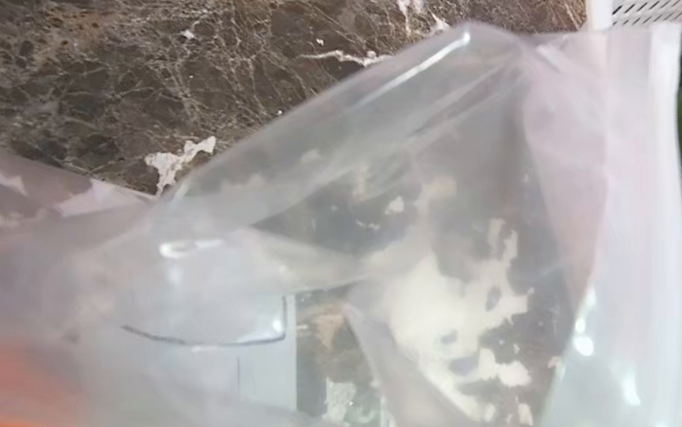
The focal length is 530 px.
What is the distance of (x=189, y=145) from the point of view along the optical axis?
0.252 meters

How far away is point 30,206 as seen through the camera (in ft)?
0.766

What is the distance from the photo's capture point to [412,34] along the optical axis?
0.293 metres

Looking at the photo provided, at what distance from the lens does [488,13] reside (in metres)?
0.310

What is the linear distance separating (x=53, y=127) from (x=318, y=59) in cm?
10.8

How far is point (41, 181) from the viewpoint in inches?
9.25

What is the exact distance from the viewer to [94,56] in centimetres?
24.6

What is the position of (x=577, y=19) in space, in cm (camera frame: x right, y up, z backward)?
(16.0, 12.5, -33.5)

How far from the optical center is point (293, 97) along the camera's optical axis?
10.55 inches

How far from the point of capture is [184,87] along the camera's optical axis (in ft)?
0.833

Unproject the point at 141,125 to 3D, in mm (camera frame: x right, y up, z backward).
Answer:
(-76, 34, -248)

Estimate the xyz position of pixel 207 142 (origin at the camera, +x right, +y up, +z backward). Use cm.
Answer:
(-5.3, 2.9, -25.5)

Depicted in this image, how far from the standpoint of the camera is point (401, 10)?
0.957 feet
